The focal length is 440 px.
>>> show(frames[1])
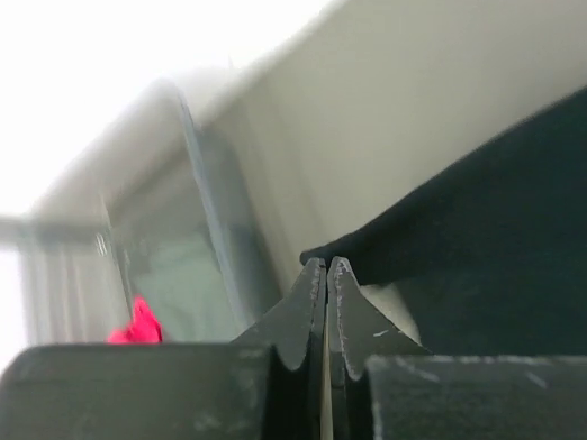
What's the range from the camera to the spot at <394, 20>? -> Somewhere near 362 millimetres.
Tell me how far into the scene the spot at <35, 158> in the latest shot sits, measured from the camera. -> It's about 477 millimetres away.
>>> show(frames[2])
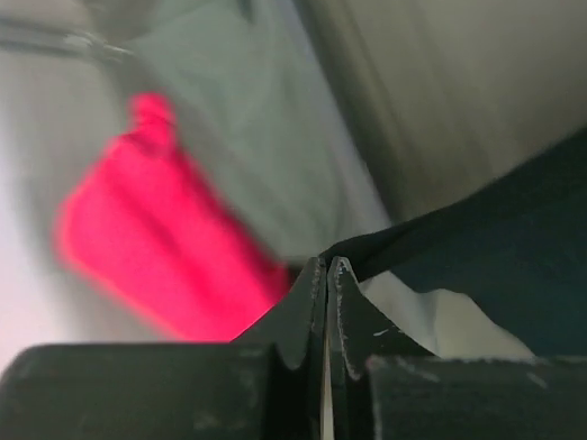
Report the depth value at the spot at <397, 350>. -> About 78 millimetres.
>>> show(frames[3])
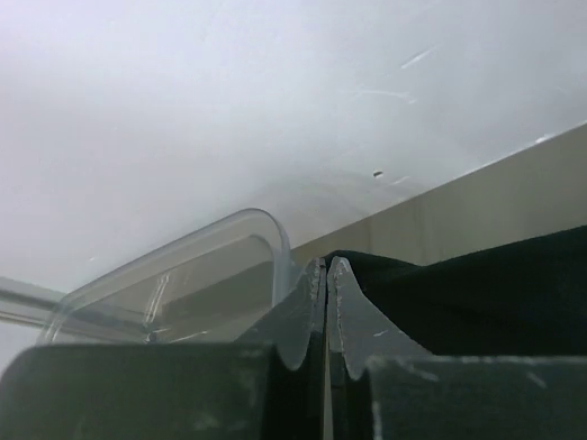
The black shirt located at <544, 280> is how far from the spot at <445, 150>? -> Around 89 millimetres.
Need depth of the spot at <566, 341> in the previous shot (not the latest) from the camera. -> 228 millimetres or so.
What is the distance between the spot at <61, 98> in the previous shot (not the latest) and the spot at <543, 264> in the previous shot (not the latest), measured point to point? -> It comes to 445 millimetres.
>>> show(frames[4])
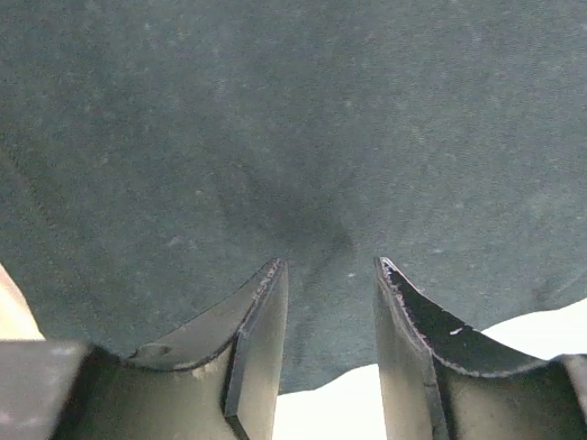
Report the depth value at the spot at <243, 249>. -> Roughly 165 millimetres from the viewpoint.
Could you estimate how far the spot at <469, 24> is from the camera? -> It's about 135 millimetres away.
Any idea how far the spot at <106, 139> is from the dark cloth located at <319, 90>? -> It comes to 73 millimetres.
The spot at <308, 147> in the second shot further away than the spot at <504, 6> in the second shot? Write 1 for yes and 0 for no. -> 1
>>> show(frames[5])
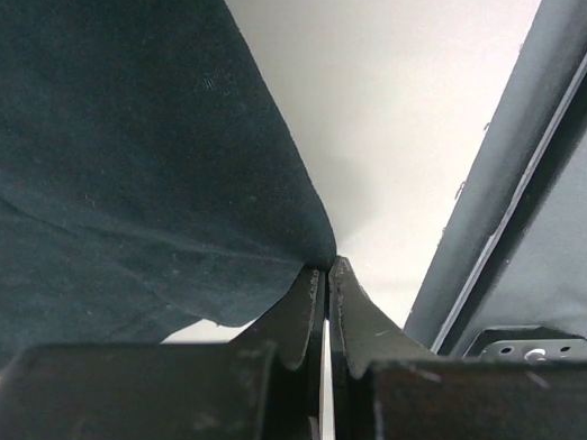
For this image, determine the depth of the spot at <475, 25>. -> Roughly 137 millimetres from the viewpoint.
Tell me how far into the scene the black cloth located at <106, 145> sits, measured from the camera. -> 154 millimetres from the camera.
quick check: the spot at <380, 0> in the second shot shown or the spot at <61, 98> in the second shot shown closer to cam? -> The spot at <380, 0> in the second shot shown is the nearer one.
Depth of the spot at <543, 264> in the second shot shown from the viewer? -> Close to 223 millimetres.
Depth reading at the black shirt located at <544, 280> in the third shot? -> 222 millimetres from the camera.
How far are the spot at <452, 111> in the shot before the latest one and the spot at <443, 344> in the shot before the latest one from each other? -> Estimated: 93 millimetres.
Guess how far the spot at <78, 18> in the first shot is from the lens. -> 349 millimetres.
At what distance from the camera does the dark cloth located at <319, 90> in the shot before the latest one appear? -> I'd estimate 143 millimetres.
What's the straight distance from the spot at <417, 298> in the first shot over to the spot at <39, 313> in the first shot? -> Roughly 447 millimetres.
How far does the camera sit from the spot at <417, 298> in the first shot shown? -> Its depth is about 304 millimetres.
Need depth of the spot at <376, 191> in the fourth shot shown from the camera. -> That's 156 millimetres.
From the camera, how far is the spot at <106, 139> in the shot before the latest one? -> Depth: 149 millimetres.
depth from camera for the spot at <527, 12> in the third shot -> 175 millimetres, roughly.
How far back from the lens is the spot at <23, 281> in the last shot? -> Roughly 211 millimetres.
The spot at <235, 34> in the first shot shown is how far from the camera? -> Roughly 412 millimetres from the viewpoint.
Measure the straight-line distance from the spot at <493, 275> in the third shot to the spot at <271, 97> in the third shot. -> They're about 153 millimetres apart.
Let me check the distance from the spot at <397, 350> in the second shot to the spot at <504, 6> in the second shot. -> Approximately 221 millimetres.
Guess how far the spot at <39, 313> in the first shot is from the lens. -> The camera is 531 millimetres from the spot at <39, 313> in the first shot.
